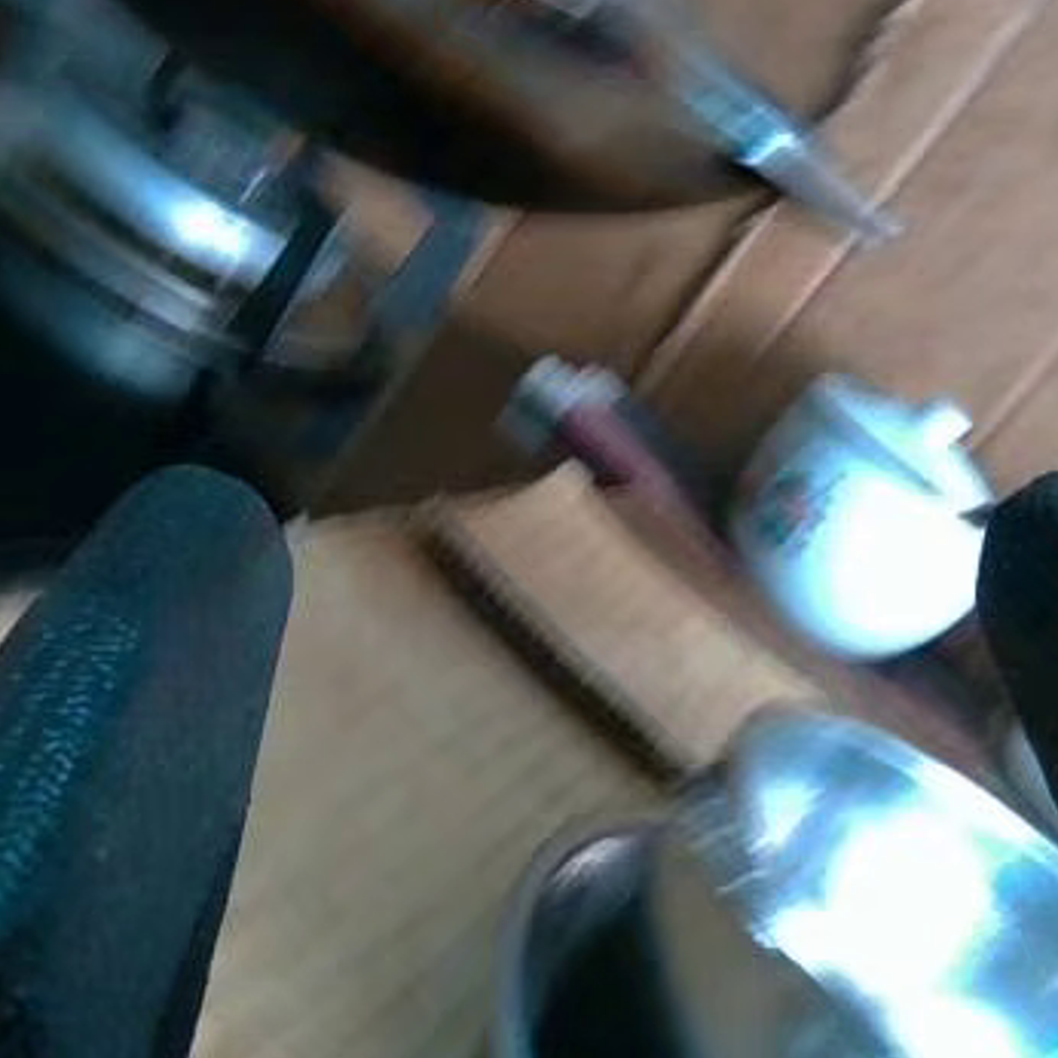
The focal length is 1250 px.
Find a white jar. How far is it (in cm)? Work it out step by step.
Position in the image: (876, 509)
Endpoints: (828, 653), (892, 394)
Size in the image = sqrt((892 - 828)^2 + (653 - 394)^2) = 267 px
Real size ≈ 11.7 cm
Depth = focal length * real size / size in the image = 1250 * 11.7 / 267 = 54.8 cm
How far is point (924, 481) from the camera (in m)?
0.51
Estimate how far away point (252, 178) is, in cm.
42.7
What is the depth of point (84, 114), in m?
0.41
